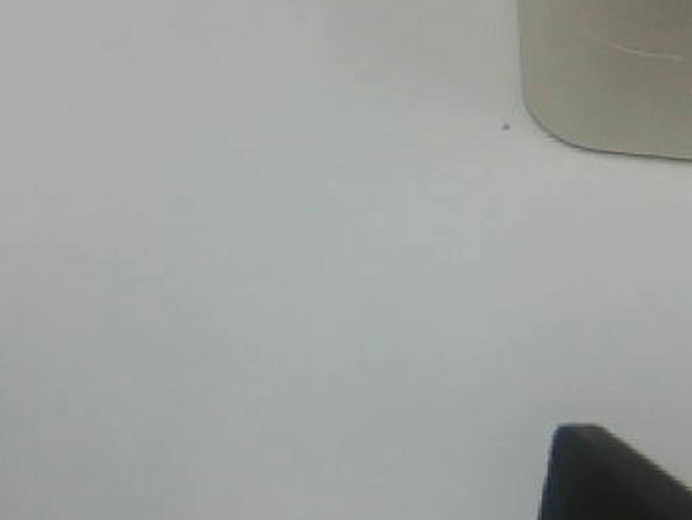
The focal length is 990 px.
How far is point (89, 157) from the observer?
1.272 feet

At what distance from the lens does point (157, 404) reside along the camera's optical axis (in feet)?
1.11

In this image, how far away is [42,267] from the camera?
359 mm

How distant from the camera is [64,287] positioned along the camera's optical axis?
0.36m

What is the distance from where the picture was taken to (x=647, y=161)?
41.6 cm

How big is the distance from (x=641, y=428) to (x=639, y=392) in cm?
1.3

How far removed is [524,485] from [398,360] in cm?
5.9

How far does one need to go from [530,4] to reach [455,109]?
0.05 m

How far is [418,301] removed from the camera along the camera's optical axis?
0.37 metres

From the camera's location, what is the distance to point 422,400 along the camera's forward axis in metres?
0.35

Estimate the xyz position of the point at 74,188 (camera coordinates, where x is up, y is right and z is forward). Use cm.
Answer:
(2.8, -10.6, 37.9)

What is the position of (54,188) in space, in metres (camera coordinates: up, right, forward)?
(0.028, -0.114, 0.378)

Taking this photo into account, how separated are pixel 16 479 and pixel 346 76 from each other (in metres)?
0.21

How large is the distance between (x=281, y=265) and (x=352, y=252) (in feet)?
0.09

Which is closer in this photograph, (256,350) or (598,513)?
(598,513)

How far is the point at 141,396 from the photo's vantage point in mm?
338

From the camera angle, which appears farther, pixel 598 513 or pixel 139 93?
pixel 139 93

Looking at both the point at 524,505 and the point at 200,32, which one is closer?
the point at 524,505

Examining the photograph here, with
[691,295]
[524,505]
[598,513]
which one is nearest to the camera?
[598,513]

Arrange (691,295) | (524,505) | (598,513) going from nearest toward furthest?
(598,513), (524,505), (691,295)

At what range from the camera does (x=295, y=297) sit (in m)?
0.36

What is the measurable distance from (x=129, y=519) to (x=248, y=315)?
0.08 m

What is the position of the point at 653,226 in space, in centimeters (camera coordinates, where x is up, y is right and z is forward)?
(1.3, 11.9, 39.9)
